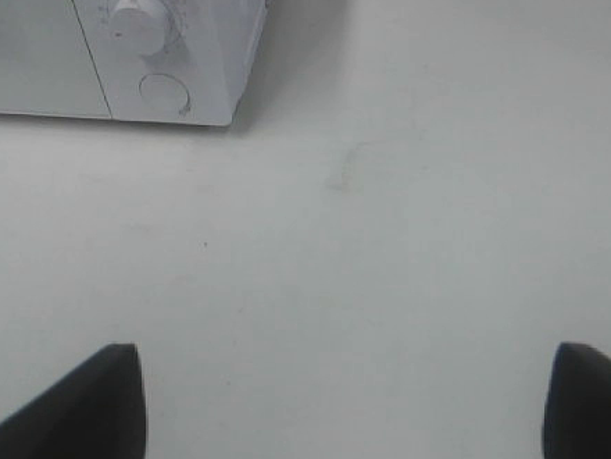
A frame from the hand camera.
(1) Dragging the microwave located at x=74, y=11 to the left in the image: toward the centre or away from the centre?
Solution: away from the centre
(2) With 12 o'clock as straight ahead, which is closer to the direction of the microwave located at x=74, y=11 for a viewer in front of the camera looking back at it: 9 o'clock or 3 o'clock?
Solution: 3 o'clock
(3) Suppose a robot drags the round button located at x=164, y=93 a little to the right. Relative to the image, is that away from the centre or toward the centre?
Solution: toward the centre
